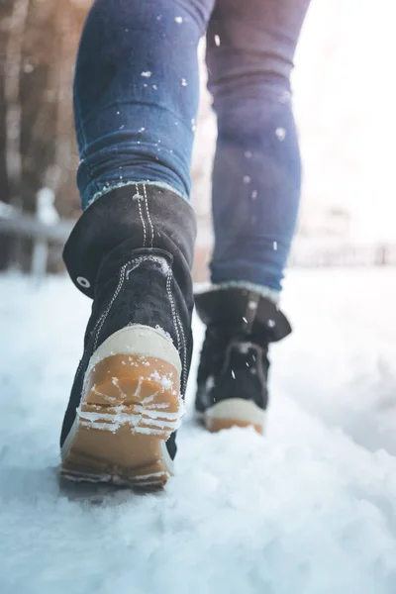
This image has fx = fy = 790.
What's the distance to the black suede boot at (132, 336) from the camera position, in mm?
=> 722
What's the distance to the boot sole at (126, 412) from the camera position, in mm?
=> 716
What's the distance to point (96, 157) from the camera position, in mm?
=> 840
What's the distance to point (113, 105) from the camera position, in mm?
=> 839
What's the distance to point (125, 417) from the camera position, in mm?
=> 720
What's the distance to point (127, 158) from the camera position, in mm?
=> 824
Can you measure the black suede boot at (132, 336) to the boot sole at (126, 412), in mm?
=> 69
